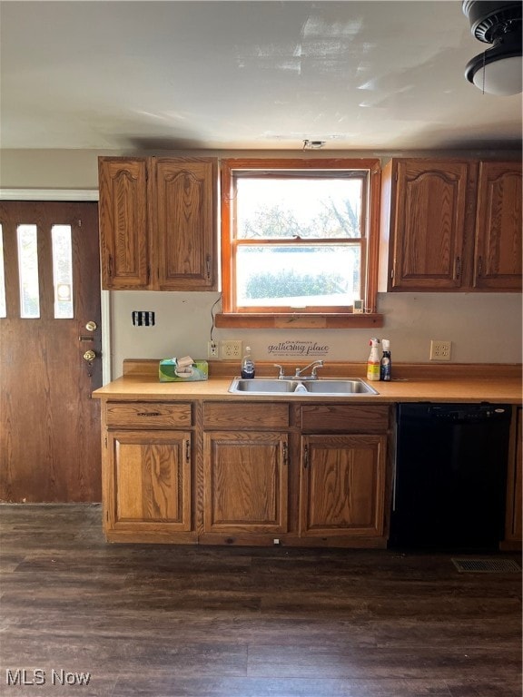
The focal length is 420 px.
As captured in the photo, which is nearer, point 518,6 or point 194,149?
point 518,6

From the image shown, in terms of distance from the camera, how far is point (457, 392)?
92.3 inches

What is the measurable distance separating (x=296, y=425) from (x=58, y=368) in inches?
64.8

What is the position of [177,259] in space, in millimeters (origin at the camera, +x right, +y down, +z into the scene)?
(-495, -527, 2496)

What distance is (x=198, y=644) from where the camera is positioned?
67.6 inches

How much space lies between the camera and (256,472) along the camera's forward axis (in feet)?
7.61

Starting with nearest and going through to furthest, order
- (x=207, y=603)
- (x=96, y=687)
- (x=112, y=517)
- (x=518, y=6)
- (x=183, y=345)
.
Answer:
(x=518, y=6) < (x=96, y=687) < (x=207, y=603) < (x=112, y=517) < (x=183, y=345)

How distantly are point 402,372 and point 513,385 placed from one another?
64cm

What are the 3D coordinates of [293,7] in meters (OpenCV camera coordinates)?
(0.10, -1.10, 1.36)

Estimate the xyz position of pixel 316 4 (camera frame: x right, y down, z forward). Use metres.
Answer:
(0.18, -1.10, 1.35)

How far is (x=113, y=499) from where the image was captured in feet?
7.72

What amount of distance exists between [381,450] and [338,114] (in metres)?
1.77

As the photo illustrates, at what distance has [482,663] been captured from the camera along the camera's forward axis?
1.64m

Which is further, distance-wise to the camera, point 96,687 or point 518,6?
point 96,687

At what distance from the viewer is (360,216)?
2775 millimetres

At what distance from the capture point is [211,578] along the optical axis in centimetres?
212

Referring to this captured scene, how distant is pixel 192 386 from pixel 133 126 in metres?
1.48

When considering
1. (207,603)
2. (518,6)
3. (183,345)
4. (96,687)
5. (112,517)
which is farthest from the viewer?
(183,345)

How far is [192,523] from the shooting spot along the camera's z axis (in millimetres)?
2365

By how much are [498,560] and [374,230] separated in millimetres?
2023

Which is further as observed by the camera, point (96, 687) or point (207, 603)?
point (207, 603)

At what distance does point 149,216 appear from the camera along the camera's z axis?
2451 millimetres

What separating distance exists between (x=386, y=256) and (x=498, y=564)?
180cm
